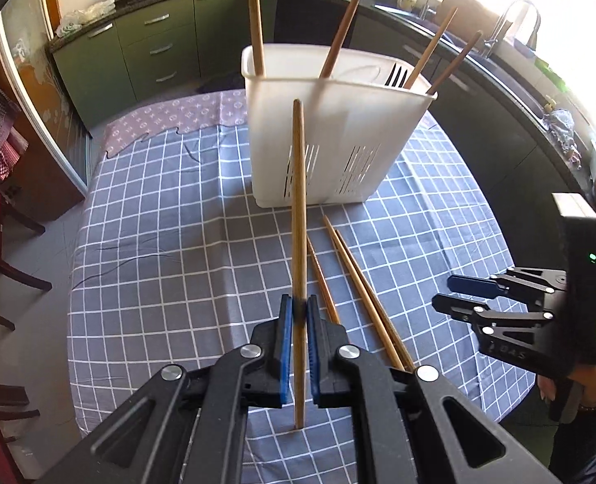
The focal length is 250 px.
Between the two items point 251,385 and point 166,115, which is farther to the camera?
point 166,115

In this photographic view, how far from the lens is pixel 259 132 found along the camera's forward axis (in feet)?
0.549

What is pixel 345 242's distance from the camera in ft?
0.862

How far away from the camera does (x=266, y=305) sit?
227 millimetres

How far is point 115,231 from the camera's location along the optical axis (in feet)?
0.778

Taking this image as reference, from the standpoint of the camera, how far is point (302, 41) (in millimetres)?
1008

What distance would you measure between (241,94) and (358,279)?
337 mm

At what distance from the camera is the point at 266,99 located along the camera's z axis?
0.459ft

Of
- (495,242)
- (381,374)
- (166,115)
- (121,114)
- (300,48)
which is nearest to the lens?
(381,374)

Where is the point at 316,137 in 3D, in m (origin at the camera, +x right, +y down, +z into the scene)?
(0.014, -0.079, 0.179)

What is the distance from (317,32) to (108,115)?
4.536 feet

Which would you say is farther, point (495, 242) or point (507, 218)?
point (507, 218)

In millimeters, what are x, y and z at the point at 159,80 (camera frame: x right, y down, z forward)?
(-899, -1051, 1210)

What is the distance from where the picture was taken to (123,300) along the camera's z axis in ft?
0.681

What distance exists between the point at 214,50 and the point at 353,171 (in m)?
1.699

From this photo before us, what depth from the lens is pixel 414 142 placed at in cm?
35.5

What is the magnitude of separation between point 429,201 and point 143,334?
0.369 m

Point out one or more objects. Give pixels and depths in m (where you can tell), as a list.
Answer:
- pale wooden chopstick [298, 218]
- patterned purple mat [176, 116]: 0.324 m
- fork [396, 75]: 0.178 m
- white slotted utensil holder [333, 145]: 0.190 m
